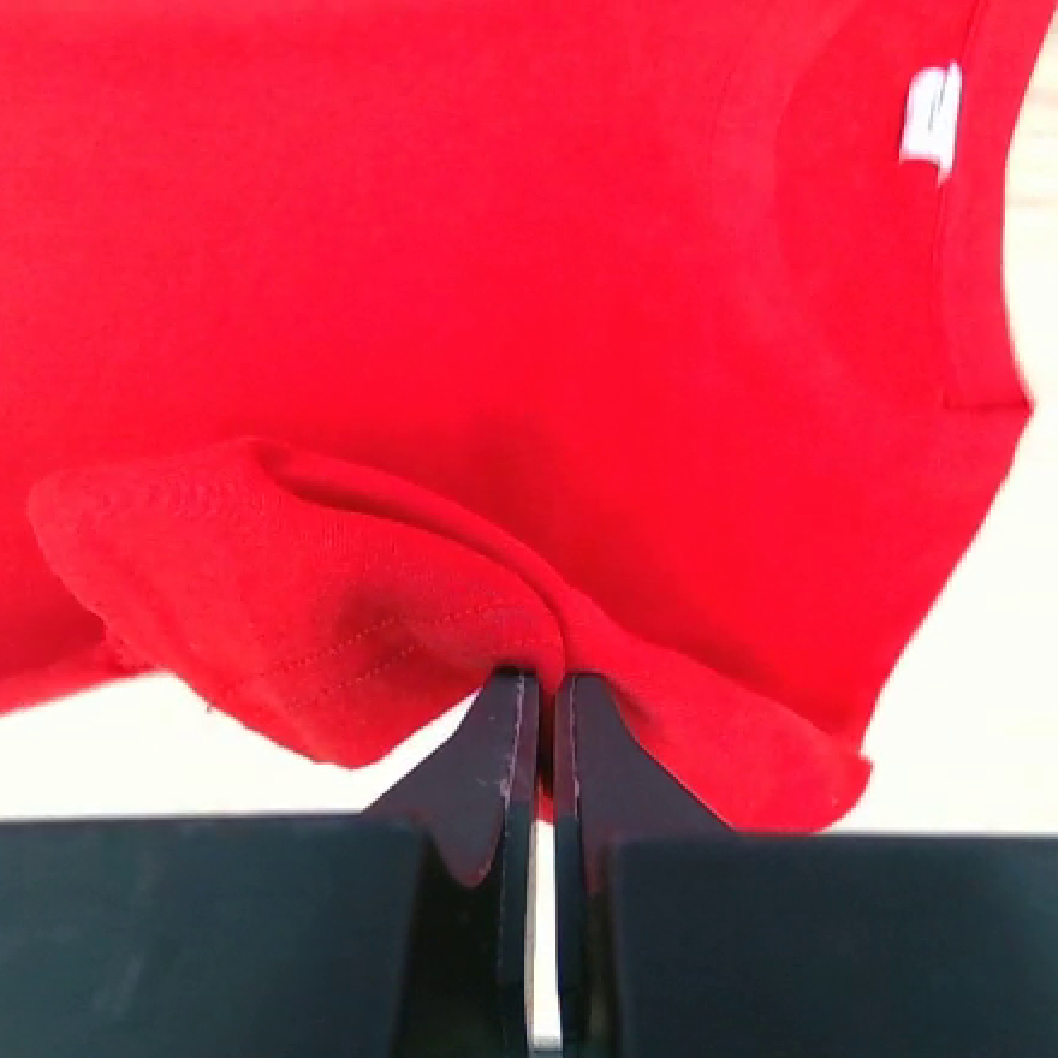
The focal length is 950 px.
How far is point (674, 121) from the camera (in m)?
0.291
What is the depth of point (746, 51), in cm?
29.3
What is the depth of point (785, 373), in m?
0.300
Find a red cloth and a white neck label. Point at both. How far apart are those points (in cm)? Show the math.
Red cloth: pixel (318, 357), depth ≈ 28.8 cm
White neck label: pixel (934, 97), depth ≈ 29.5 cm
Difference across the image ≈ 21.0 cm
Depth difference = 29.5 - 28.8 = 0.7 cm
Distance = √(difference across the image² + depth difference²) = √(21.0² + 0.7²) = 21.0 cm
